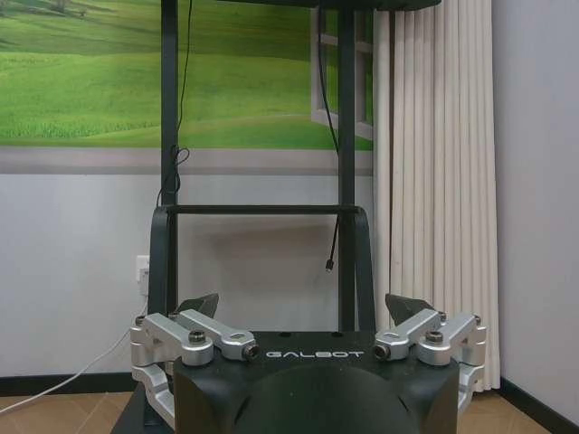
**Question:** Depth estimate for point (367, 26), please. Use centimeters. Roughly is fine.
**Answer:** Measured from the camera, point (367, 26) is 116 centimeters away.

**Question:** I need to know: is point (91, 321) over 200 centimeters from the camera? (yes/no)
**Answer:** No

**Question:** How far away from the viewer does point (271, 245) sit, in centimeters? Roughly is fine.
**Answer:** The camera is separated from point (271, 245) by 116 centimeters.

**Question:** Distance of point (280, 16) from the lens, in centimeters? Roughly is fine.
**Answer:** The camera's distance to point (280, 16) comes out to 114 centimeters.

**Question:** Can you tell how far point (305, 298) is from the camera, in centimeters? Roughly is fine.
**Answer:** Looking through the camera, point (305, 298) is about 117 centimeters away.

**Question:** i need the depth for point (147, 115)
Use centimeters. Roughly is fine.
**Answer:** The estimated depth of point (147, 115) from the camera is 111 centimeters.

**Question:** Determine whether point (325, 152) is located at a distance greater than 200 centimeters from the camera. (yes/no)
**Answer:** No

